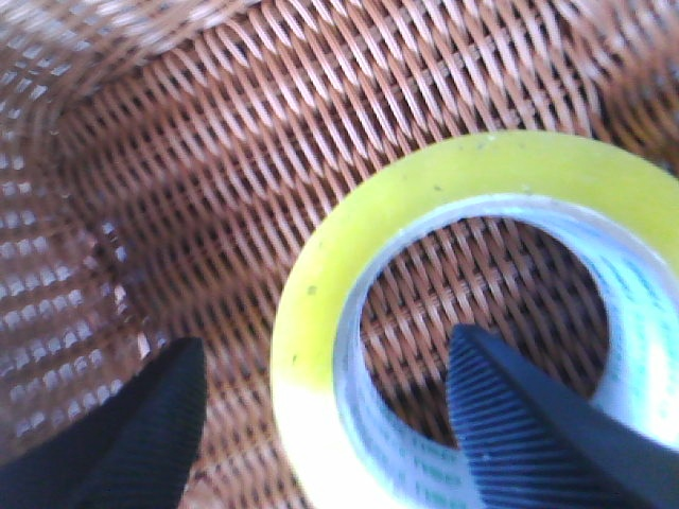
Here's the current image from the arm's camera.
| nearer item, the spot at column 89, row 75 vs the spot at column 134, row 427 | the spot at column 134, row 427 |
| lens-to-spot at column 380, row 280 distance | 18.1 cm |
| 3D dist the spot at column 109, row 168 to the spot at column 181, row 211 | 3.3 cm |
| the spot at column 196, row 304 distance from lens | 19.2 cm |
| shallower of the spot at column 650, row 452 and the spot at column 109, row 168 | the spot at column 650, row 452 |
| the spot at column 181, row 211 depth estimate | 19.2 cm |
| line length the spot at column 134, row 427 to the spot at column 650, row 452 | 7.1 cm |
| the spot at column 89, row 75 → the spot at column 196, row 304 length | 9.2 cm |
